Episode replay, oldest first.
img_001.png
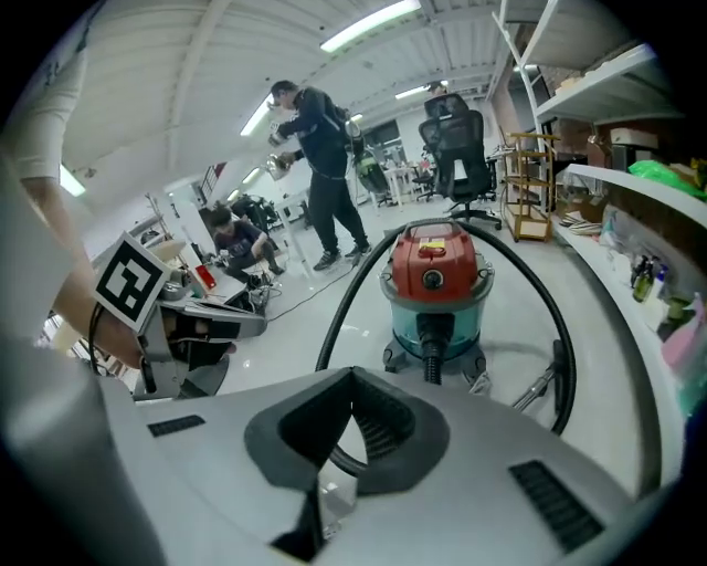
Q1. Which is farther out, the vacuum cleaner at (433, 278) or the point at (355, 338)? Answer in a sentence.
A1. The point at (355, 338) is the farther one.

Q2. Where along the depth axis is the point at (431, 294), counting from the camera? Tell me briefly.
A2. Depth: 33.6 cm.

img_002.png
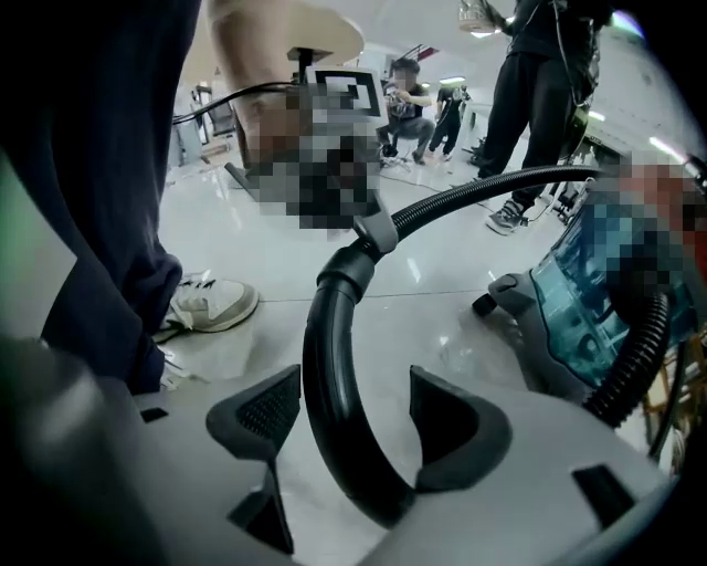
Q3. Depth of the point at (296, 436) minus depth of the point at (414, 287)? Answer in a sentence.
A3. My estimate is -17.2 cm.

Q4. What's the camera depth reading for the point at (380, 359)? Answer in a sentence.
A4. Its depth is about 24.4 cm.

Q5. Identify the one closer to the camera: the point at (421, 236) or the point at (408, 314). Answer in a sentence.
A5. The point at (408, 314) is nearer the lens.

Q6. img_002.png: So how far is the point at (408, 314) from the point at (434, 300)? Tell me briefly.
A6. Best guess: 7.5 cm.

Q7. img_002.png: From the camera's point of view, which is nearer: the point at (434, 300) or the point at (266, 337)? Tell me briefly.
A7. Going with the point at (266, 337).

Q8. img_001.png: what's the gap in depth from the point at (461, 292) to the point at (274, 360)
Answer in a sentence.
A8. It's 46.3 cm farther away.

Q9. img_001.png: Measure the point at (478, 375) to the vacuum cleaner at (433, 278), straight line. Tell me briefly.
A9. 35.2 cm or so.

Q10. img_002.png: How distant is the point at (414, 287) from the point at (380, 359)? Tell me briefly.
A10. Around 17.1 cm, point to point.

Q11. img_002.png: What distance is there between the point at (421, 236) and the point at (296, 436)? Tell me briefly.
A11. Close to 54.9 cm.

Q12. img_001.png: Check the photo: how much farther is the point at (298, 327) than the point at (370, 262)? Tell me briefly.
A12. 38.6 cm, approximately.

